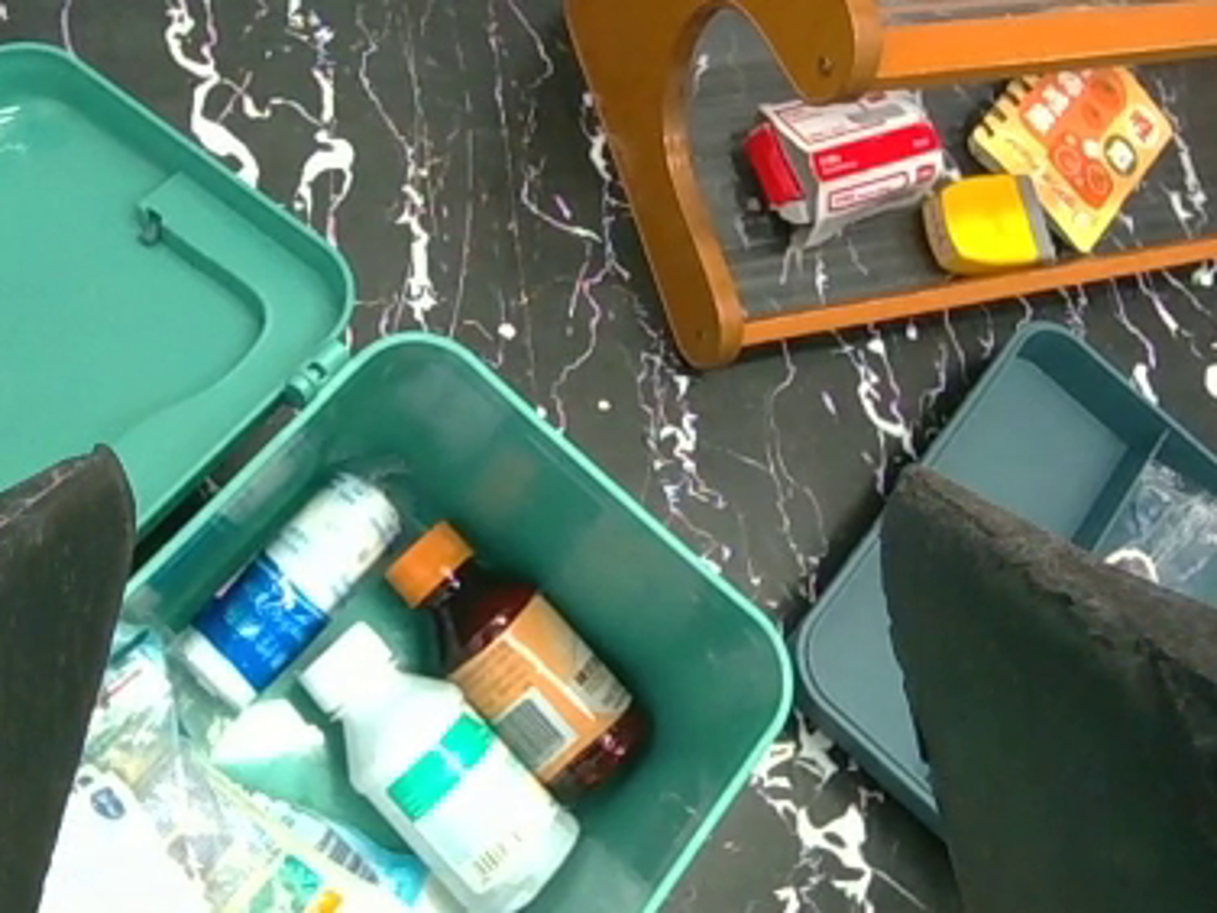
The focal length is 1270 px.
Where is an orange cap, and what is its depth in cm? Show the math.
Pixel: (441, 552)
Opposite edges: (398, 592), (455, 535)
Size in the image = √((455 − 398)² + (592 − 535)²) = 81 px
True size ≈ 2.7 cm
Distance from the camera = focal length × true size / size in the image = 1270 × 2.7 / 81 = 42.3 cm
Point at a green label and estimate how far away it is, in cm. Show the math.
Pixel: (419, 791)
Opposite edges: (399, 808), (486, 725)
Size in the image = √((486 − 399)² + (808 − 725)²) = 120 px
True size ≈ 3.6 cm
Distance from the camera = focal length × true size / size in the image = 1270 × 3.6 / 120 = 38.1 cm
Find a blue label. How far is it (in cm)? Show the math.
Pixel: (260, 623)
Opposite edges: (227, 656), (295, 587)
Size in the image = √((295 − 227)² + (656 − 587)²) = 97 px
True size ≈ 3.0 cm
Distance from the camera = focal length × true size / size in the image = 1270 × 3.0 / 97 = 39.3 cm
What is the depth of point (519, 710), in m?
0.412
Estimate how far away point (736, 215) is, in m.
0.561
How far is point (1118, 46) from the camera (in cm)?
43.7
